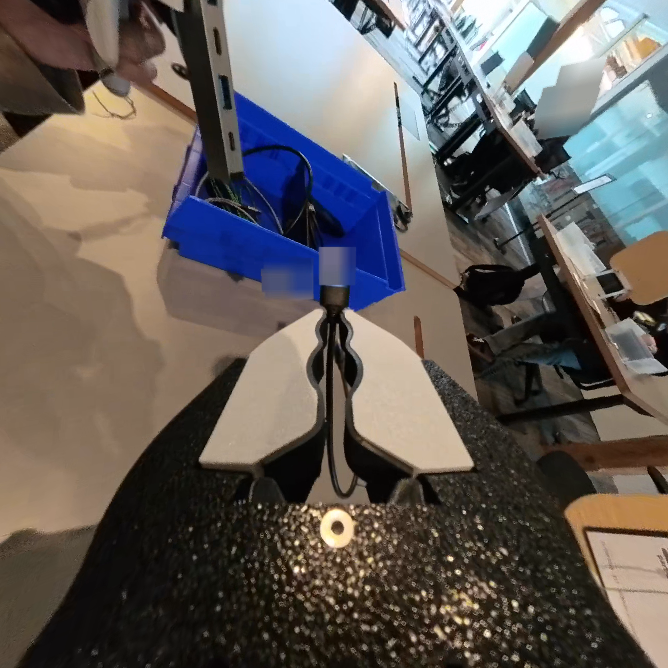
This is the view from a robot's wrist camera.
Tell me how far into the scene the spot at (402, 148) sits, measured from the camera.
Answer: About 90.9 cm.
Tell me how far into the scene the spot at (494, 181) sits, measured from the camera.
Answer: About 297.7 cm.
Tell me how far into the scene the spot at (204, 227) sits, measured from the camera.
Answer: About 28.6 cm.
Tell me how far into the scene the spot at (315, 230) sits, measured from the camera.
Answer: About 40.0 cm.
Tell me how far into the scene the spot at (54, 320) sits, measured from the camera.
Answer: About 24.3 cm.
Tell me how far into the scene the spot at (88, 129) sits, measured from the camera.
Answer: About 33.1 cm.
